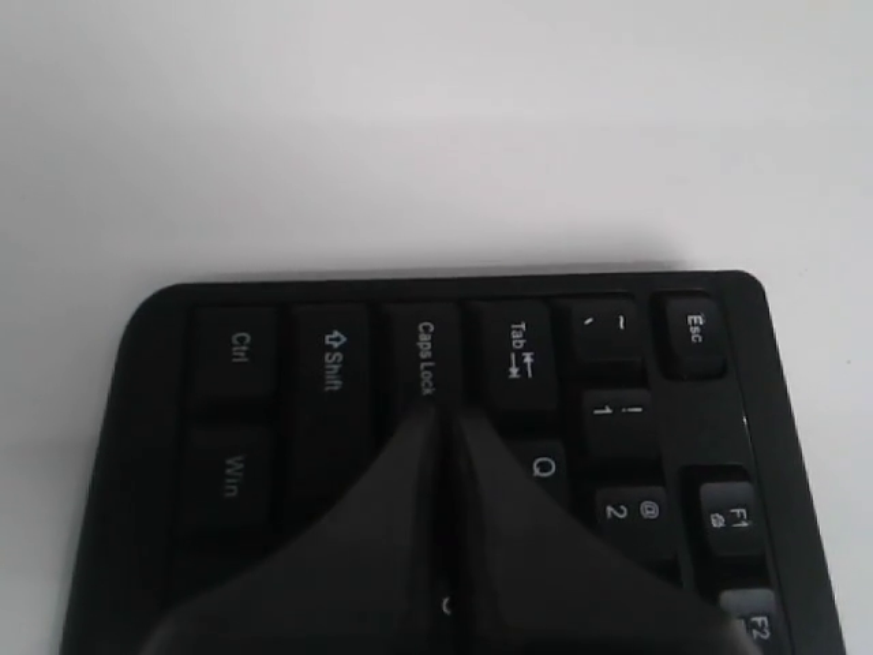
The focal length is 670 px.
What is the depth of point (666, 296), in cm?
14.6
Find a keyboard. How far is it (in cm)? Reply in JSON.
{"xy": [632, 388], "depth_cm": 13.8}
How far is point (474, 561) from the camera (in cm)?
6.8
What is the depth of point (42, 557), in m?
0.136
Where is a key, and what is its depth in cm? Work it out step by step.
Location: (513, 330)
Edges: (509, 302), (521, 410)
Span in pixels = √((521 − 509)² + (410 − 302)²) = 109 px
Real span ≈ 2.3 cm
Distance = focal length × real span / span in pixels = 670 × 2.3 / 109 = 14.1 cm
